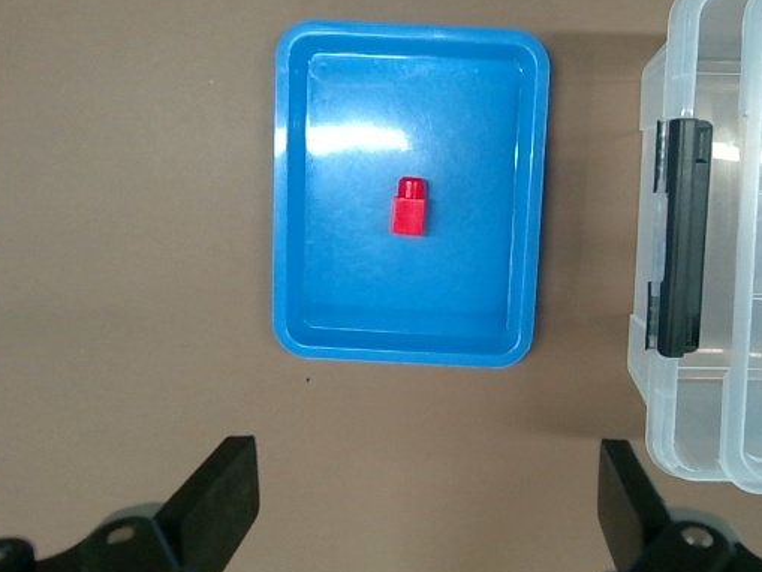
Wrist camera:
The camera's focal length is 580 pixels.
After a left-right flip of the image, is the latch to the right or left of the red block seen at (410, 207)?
left
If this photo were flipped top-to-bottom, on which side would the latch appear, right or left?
right
